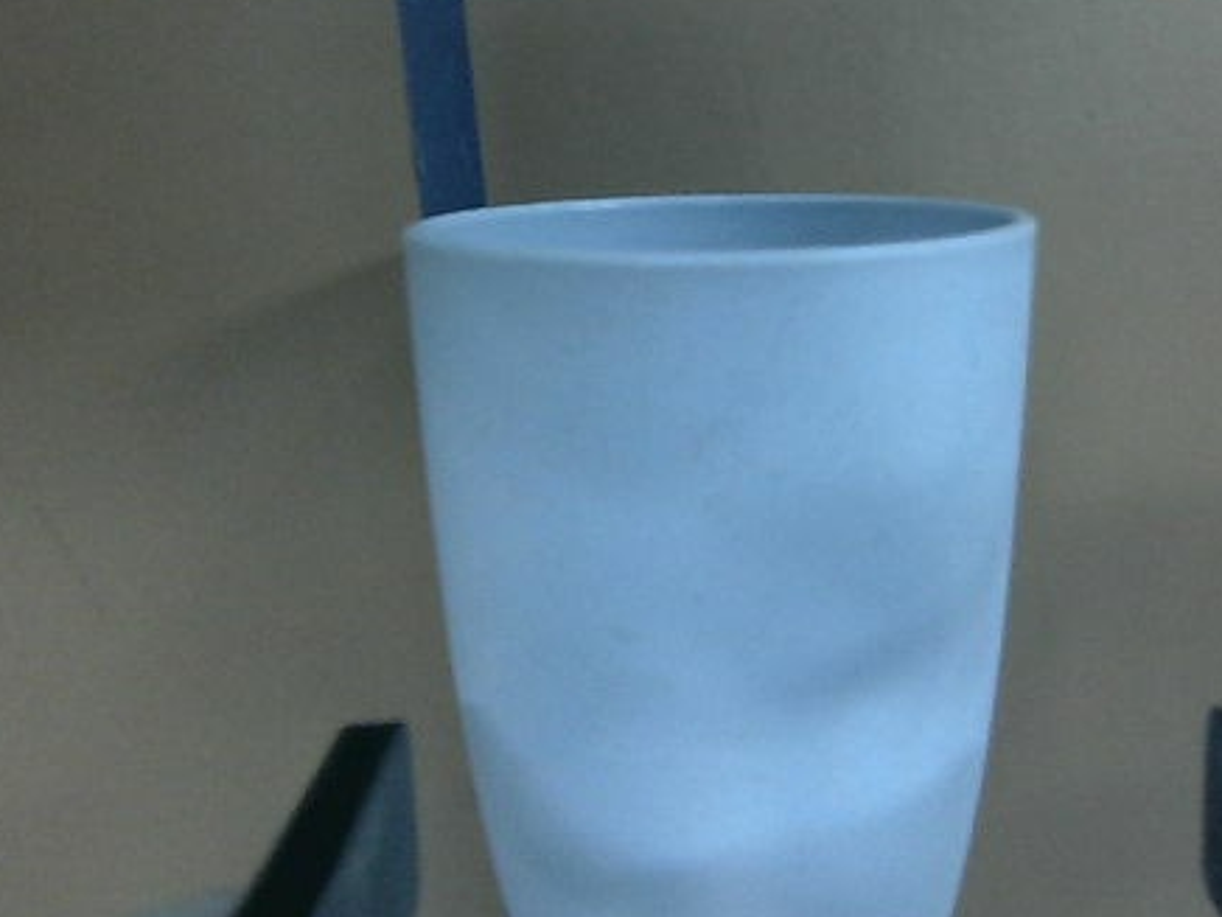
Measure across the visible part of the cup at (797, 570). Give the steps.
True size ≈ 7.4 cm
Edges: (441, 570), (1007, 570)
Size in pixels = 1007 - 441 = 566 px
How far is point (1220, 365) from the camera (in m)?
0.227
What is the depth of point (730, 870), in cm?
15.3
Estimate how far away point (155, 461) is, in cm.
19.6
